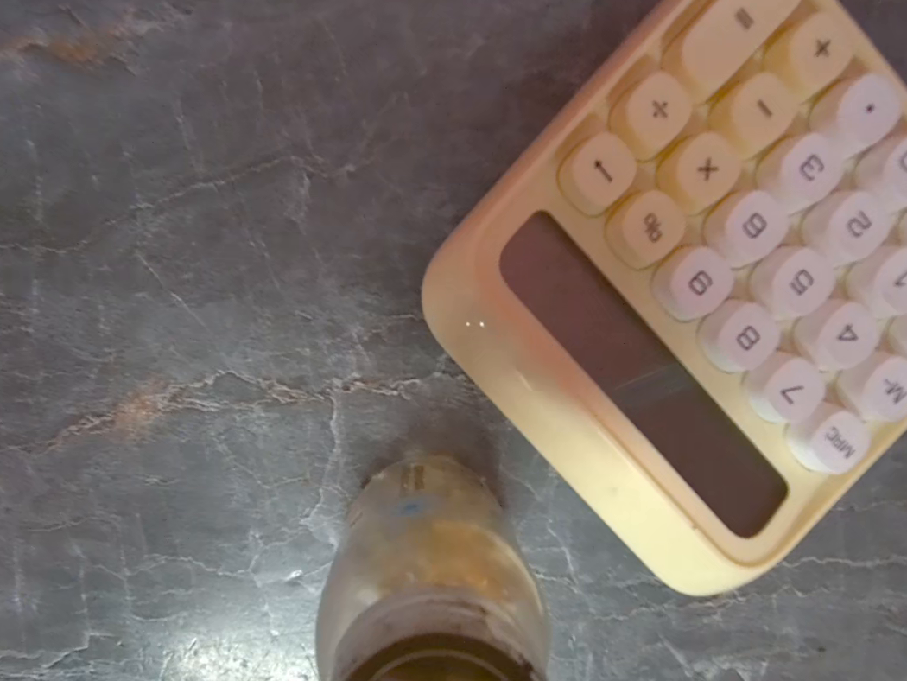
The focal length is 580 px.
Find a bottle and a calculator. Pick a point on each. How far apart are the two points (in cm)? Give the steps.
Bottle: pixel (432, 628), depth ≈ 9.2 cm
Calculator: pixel (738, 268), depth ≈ 15.4 cm
Gap in the image plane ≈ 10.7 cm
Depth gap = 15.4 − 9.2 = 6.2 cm
Distance = √(gap in the image plane² + depth gap²) = √(10.7² + 6.2²) = 12.4 cm
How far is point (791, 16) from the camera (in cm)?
14.8
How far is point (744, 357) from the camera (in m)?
0.16
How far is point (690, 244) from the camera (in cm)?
15.4
